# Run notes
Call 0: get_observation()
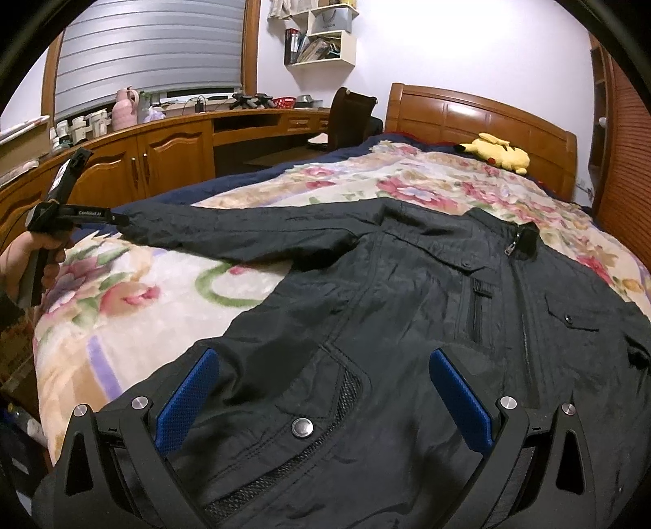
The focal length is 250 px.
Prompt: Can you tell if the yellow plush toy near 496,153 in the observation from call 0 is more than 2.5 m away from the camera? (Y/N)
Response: N.

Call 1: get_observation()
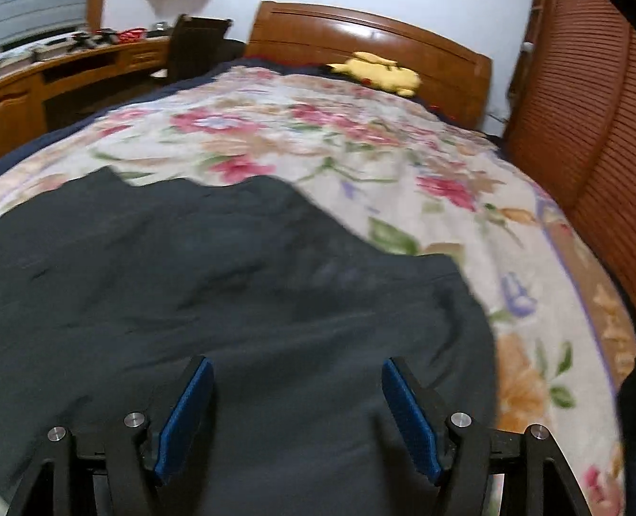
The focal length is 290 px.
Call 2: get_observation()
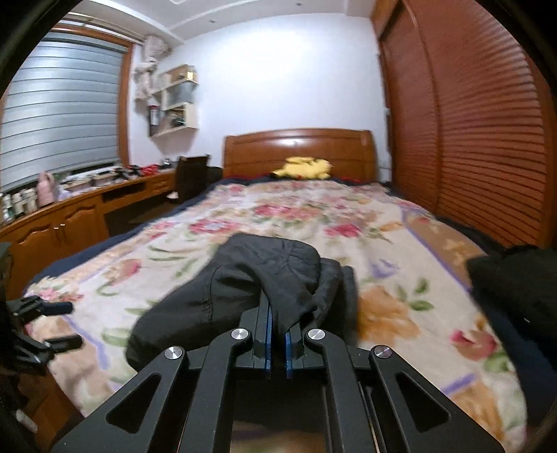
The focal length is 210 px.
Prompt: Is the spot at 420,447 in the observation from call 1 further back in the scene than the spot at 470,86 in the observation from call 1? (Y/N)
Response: N.

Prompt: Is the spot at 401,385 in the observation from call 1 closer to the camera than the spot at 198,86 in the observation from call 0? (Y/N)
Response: Y.

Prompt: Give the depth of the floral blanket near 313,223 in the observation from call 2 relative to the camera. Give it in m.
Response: 0.83 m.

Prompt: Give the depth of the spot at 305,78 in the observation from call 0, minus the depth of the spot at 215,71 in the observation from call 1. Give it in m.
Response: 0.53 m.

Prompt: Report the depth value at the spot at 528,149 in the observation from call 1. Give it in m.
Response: 1.00 m.

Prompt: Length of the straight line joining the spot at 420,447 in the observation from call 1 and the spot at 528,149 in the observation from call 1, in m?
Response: 1.39 m.

